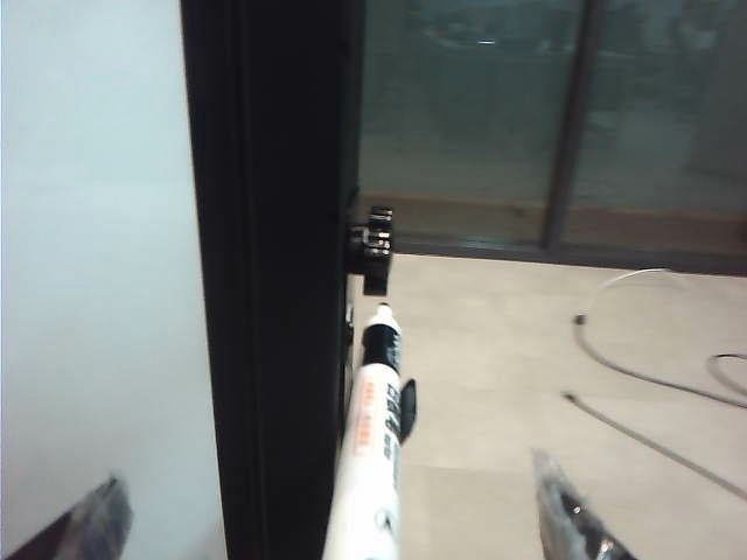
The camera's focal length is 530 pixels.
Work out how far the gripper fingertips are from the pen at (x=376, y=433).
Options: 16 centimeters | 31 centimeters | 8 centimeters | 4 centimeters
4 centimeters
